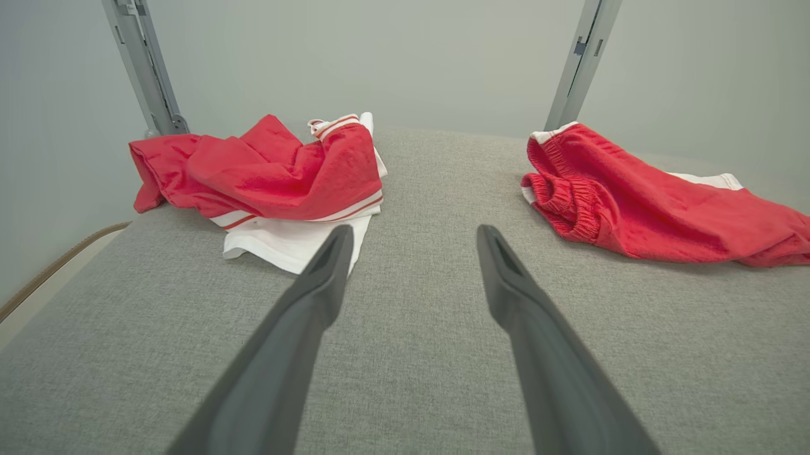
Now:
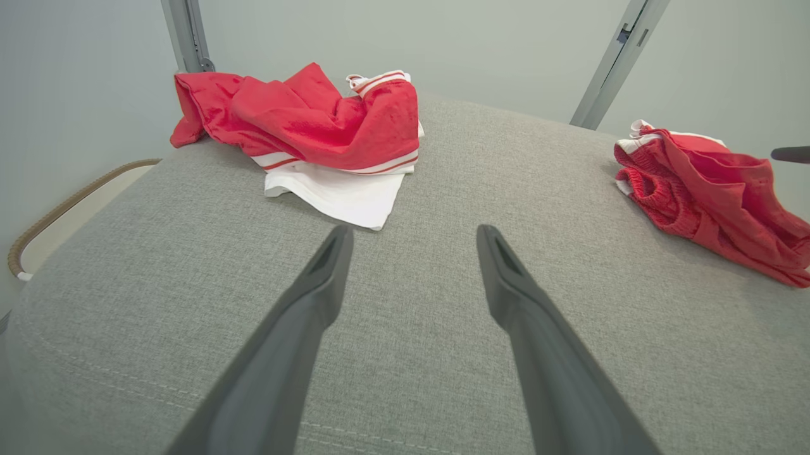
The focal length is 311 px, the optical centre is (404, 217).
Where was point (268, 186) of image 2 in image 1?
[226, 248]
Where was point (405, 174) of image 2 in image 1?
[372, 215]
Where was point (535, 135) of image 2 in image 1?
[503, 157]
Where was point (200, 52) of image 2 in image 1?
[170, 109]
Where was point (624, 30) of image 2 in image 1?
[579, 43]
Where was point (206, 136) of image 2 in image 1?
[165, 201]
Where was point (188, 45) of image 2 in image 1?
[158, 104]
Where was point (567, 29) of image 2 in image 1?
[525, 48]
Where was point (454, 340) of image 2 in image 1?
[431, 394]
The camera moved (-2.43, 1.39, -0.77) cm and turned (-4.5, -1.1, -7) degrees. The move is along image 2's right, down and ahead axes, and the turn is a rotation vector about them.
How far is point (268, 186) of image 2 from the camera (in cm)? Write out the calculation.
In image 1: (226, 248)
Lens distortion: small
With the camera's turn undone = (226, 248) rotated by (4.5, 1.1, 7) degrees = (233, 202)
Shift in x = 233 - 268 = -35 px
Pixels from centre = 233 - 404 = -171 px
Depth = (focal length × move right - pixels from centre × move ahead) / shift = (311 × (-2.43) - (-171) × (-0.77)) / (-35) = (-755.73 - 131.67) / (-35) = -887.4 / (-35) = 25.4 cm
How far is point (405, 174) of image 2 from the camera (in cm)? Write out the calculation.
In image 1: (372, 215)
Lens distortion: small
With the camera's turn undone = (372, 215) rotated by (4.5, 1.1, 7) degrees = (380, 187)
Shift in x = 380 - 405 = -25 px
Pixels from centre = 380 - 404 = -24 px
Depth = (focal length × move right - pixels from centre × move ahead) / shift = (311 × (-2.43) - (-24) × (-0.77)) / (-25) = (-755.73 - 18.48) / (-25) = -774.21 / (-25) = 31.0 cm
